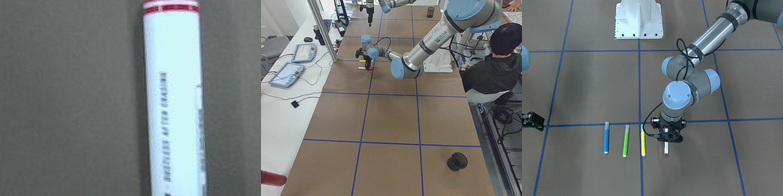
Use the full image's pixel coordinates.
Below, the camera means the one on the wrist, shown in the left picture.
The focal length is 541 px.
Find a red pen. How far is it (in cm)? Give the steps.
Location: (176, 175)
Opposite edges: (149, 166), (205, 164)
Size in the image = sqrt((205 - 149)^2 + (166 - 164)^2) = 56 px
Physical size ≈ 1.5 cm
Distance from the camera = focal length * physical size / size in the image = 541 * 1.5 / 56 = 14.5 cm
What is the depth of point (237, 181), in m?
0.160
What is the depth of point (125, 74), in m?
0.162
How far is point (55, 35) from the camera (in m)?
0.162
